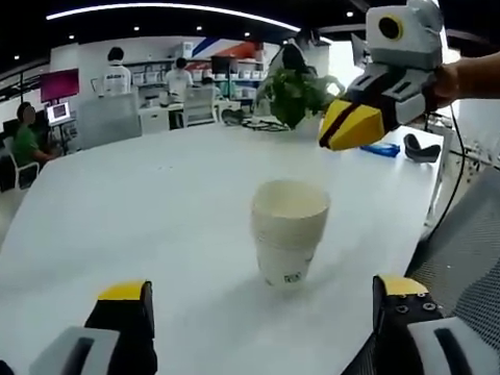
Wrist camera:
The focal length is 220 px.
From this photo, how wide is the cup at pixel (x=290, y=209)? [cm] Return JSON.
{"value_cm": 6.2}
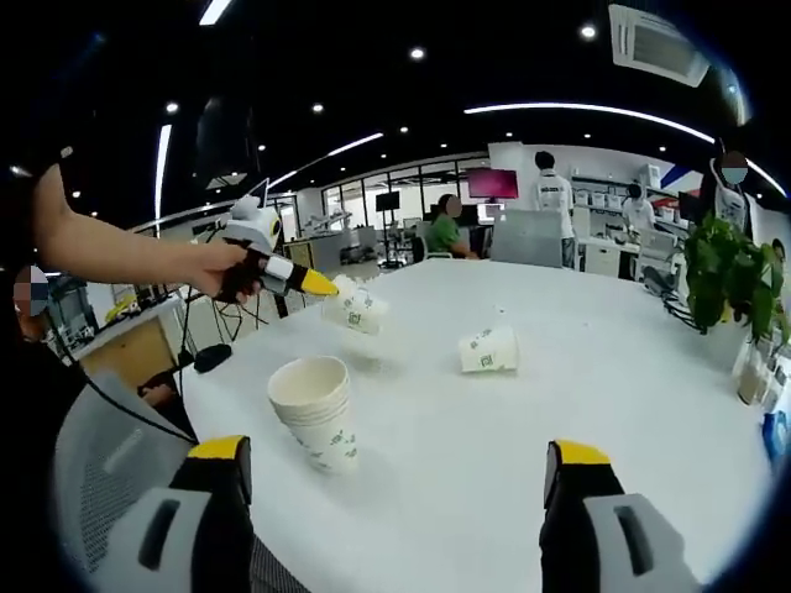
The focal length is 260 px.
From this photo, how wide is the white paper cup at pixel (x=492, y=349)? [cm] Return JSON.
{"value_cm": 5.7}
